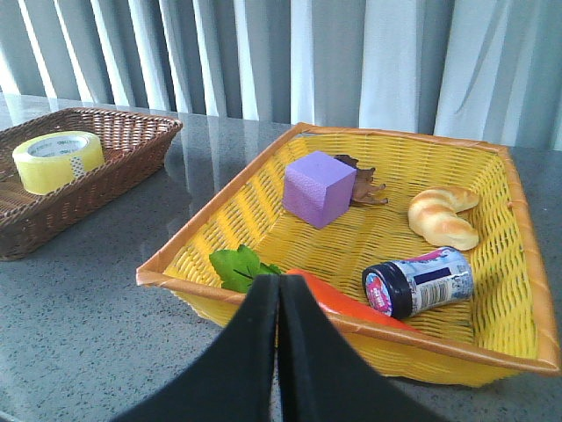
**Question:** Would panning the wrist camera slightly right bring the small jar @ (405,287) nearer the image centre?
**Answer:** yes

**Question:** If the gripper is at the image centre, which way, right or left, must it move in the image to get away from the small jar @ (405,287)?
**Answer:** left

